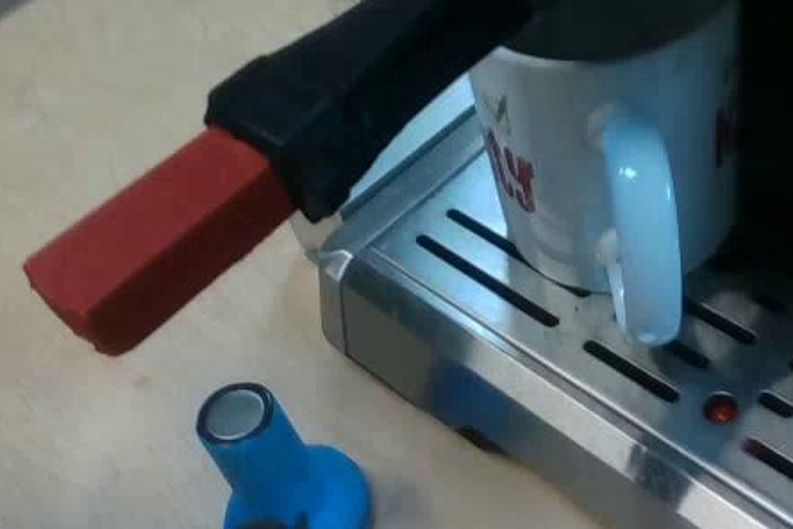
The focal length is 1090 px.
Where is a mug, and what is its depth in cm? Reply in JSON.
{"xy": [613, 158], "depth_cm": 28.0}
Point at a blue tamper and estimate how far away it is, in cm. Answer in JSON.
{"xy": [284, 479], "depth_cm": 35.0}
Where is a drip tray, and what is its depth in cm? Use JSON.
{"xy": [688, 444], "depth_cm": 32.0}
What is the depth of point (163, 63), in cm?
57.2
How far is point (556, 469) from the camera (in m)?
0.351
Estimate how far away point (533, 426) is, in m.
0.345
